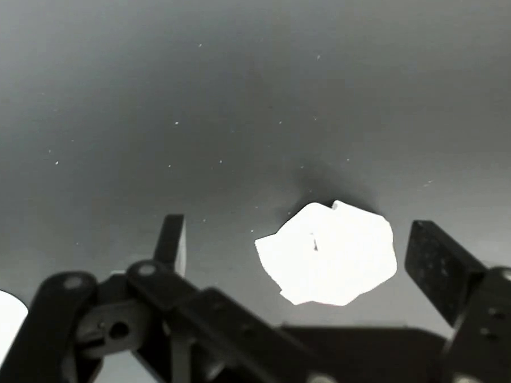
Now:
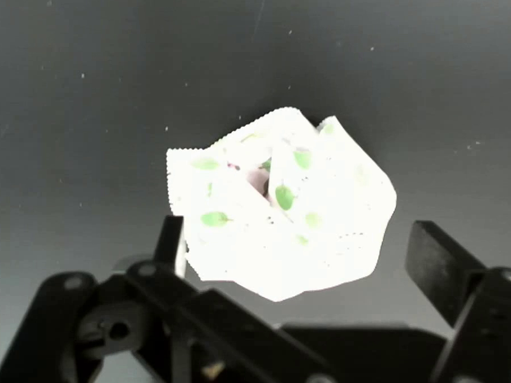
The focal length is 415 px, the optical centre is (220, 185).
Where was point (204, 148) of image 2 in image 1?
[275, 233]
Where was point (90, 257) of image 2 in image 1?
hidden
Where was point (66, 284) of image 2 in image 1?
on the gripper
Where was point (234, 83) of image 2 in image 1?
[281, 198]
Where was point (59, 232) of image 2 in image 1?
hidden
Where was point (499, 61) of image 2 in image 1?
[424, 139]
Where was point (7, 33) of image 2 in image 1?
[165, 213]
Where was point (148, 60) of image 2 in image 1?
[234, 202]
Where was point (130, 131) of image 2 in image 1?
[233, 237]
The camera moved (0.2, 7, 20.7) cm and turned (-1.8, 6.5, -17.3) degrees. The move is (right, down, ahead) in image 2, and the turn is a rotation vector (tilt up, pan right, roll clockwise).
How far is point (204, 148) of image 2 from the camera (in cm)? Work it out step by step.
In image 1: (275, 233)
Lens distortion: small
Without the rotation = (275, 233) rotated by (1.8, -6.5, 17.3) degrees = (214, 227)
Parallax in y = 227 - 148 = 79 px
Pixels from centre = 227 - 185 = 42 px
Depth = (focal length * move down - pixels from centre * move ahead) / parallax = (415 * 7 - 42 * 20.7) / 79 = (2905 - 869.4) / 79 = 2035.6 / 79 = 25.8 cm
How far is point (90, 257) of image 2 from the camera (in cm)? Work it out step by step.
In image 1: hidden, so can't triangulate
Depth by eye ~ 30.7 cm
